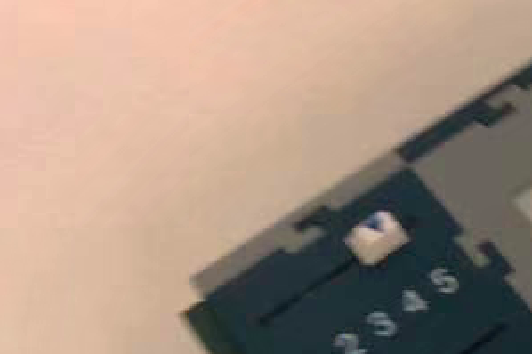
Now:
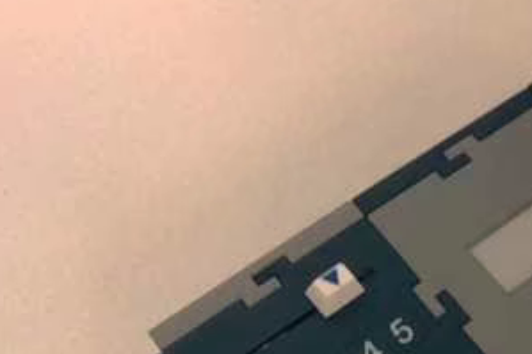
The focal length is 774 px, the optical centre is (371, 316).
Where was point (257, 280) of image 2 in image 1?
[298, 228]
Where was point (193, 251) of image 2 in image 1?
[230, 202]
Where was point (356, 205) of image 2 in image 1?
[398, 154]
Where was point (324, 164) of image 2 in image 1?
[362, 116]
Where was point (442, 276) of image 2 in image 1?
[484, 226]
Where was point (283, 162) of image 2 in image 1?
[321, 114]
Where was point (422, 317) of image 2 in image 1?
[464, 267]
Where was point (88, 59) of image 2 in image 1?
[124, 8]
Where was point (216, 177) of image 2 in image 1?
[253, 128]
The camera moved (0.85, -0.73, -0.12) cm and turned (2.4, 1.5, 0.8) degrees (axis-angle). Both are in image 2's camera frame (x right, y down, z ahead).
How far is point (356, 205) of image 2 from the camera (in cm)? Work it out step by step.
Match in image 1: (398, 154)
Lens distortion: small
With the camera's turn undone = (398, 154) rotated by (-2.4, -1.5, -0.8) degrees = (376, 187)
Disparity in x = 376 - 356 = 20 px
Pixels from centre = 376 - 371 = 5 px
Depth = (focal length × move right - pixels from centre × move ahead) / disparity = (774 × 0.85 - 5 × (-0.12)) / 20 = (657.9 - (-0.6)) / 20 = 658.5 / 20 = 32.9 cm
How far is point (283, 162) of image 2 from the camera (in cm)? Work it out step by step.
Match in image 1: (321, 114)
Lens distortion: small
With the camera's turn undone = (321, 114) rotated by (-2.4, -1.5, -0.8) degrees = (299, 149)
Disparity in x = 299 - 283 = 16 px
Pixels from centre = 299 - 371 = -72 px
Depth = (focal length × move right - pixels from centre × move ahead) / disparity = (774 × 0.85 - (-72) × (-0.12)) / 16 = (657.9 - 8.64) / 16 = 649.26 / 16 = 40.6 cm
